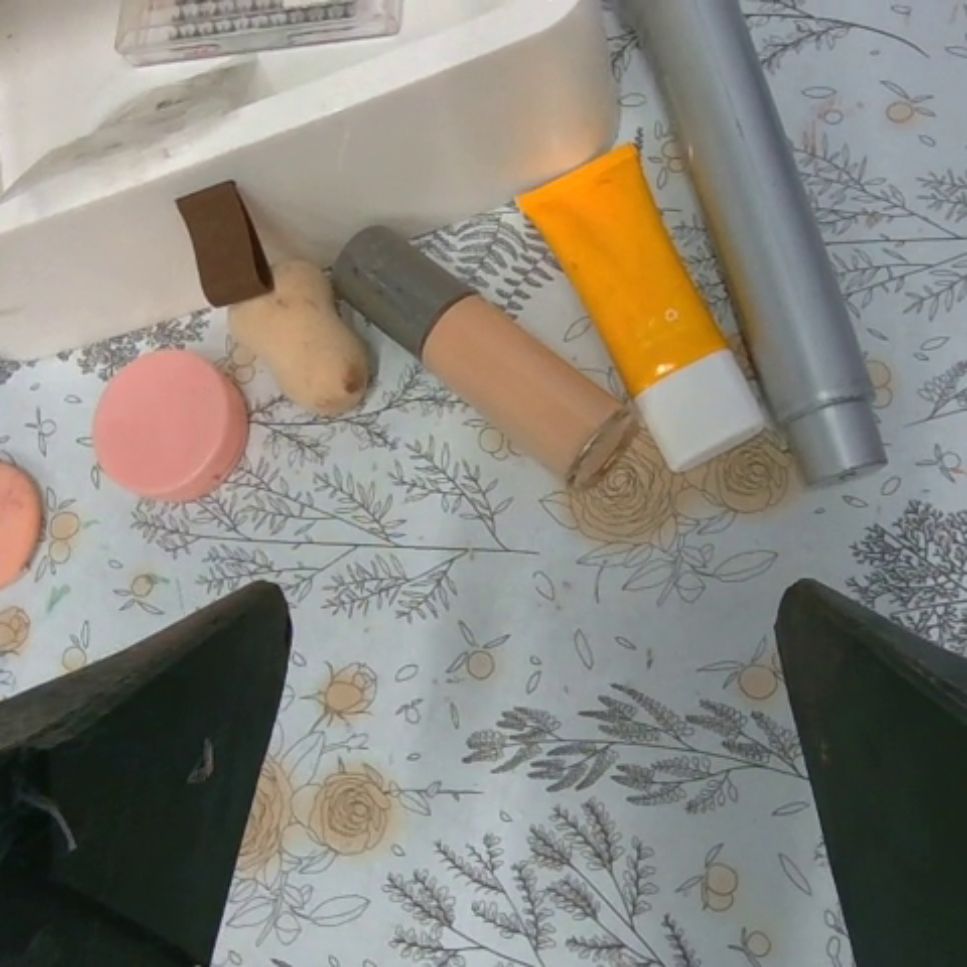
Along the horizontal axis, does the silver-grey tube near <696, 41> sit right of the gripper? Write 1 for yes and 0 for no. 1
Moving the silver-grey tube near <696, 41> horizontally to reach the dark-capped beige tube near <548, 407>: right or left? Left
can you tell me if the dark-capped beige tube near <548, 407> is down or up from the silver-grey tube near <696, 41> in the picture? Down
